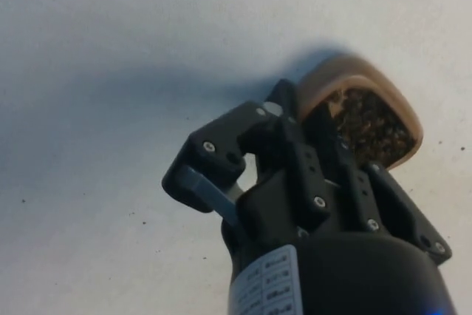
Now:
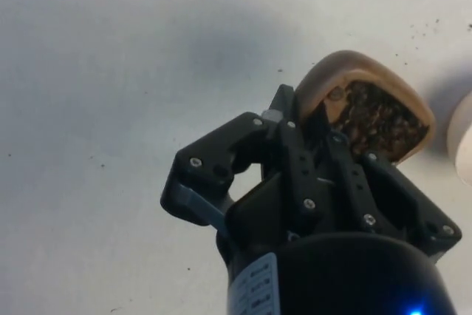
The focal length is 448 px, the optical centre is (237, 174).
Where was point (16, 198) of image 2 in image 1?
[19, 249]
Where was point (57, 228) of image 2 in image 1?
[62, 282]
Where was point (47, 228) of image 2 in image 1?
[50, 282]
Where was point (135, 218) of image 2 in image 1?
[163, 279]
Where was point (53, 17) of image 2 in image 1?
[139, 48]
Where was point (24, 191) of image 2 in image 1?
[32, 243]
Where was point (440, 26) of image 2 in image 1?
out of view
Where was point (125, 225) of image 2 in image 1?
[149, 285]
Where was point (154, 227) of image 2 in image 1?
[182, 289]
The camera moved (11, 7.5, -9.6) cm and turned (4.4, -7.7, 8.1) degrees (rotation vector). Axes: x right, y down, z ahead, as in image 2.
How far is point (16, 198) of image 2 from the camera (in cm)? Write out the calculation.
Match in image 1: (19, 249)
Lens distortion: small
Without the rotation = (19, 249) rotated by (-4.4, 7.7, -8.1) degrees = (100, 305)
Disparity in y = 305 - 198 = 107 px
Pixels from centre = 305 - 174 = 131 px
Depth = (focal length × move down - pixels from centre × move ahead) / disparity = (448 × 7.5 - 131 × (-9.6)) / 107 = (3360 - (-1257.6)) / 107 = 4617.6 / 107 = 43.2 cm
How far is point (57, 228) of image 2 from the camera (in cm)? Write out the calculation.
Match in image 1: (62, 282)
Lens distortion: small
Without the rotation = (62, 282) rotated by (-4.4, 7.7, -8.1) degrees = (144, 333)
Disparity in y = 333 - 228 = 105 px
Pixels from centre = 333 - 174 = 159 px
Depth = (focal length × move down - pixels from centre × move ahead) / disparity = (448 × 7.5 - 159 × (-9.6)) / 105 = (3360 - (-1526.4)) / 105 = 4886.4 / 105 = 46.5 cm
